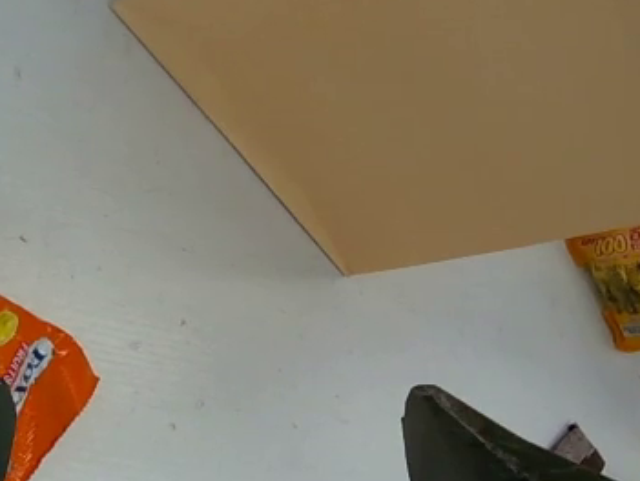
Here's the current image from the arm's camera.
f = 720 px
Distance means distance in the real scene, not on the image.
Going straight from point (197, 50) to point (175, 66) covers 2.2 cm.
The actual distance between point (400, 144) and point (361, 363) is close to 15.9 cm.
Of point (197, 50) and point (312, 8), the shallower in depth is point (312, 8).
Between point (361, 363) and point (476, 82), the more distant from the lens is point (361, 363).
